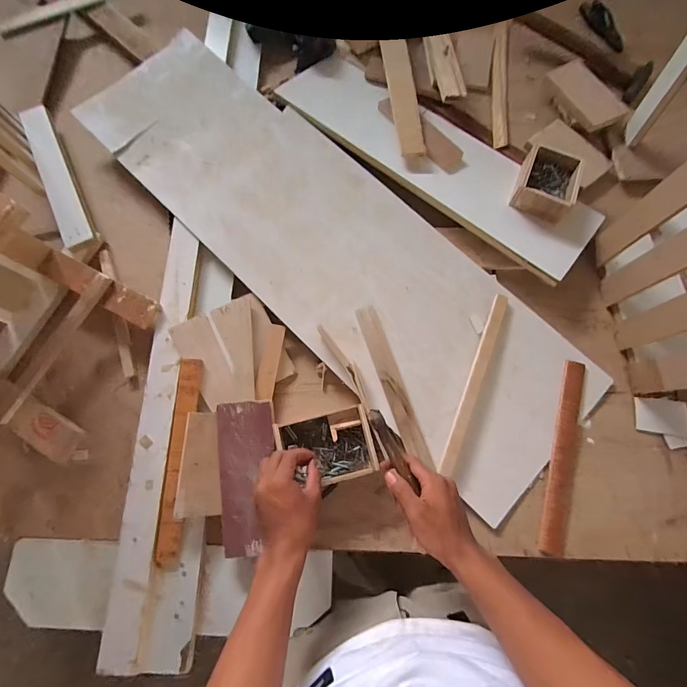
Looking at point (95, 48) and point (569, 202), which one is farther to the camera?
point (95, 48)

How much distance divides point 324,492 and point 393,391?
7.74 inches

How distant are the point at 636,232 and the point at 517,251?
169 mm

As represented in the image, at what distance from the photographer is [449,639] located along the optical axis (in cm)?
40.3

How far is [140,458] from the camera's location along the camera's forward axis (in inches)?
22.04

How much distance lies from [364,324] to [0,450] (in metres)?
0.628

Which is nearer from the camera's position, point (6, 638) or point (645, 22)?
point (645, 22)

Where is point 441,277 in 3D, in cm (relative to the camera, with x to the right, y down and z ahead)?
(17.6, -11.8, 64.9)

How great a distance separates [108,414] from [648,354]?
88.9cm

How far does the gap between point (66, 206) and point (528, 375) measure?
87.3 centimetres

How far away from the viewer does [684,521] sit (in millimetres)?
556

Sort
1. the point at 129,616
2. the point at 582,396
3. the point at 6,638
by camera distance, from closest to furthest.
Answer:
the point at 129,616, the point at 582,396, the point at 6,638

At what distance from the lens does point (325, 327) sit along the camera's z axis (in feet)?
1.974

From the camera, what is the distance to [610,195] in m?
0.697

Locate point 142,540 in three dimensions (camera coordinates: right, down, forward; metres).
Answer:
(-0.294, 0.289, 0.531)

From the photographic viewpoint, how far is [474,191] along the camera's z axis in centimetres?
66.5

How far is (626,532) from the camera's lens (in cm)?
54.6

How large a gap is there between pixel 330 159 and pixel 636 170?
1.961ft

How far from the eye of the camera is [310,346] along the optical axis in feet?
1.998

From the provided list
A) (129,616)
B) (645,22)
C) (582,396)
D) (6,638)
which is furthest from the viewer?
(6,638)

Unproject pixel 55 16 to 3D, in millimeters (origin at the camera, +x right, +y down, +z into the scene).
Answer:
(-629, -715, 792)

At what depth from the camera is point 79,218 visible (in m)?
0.666
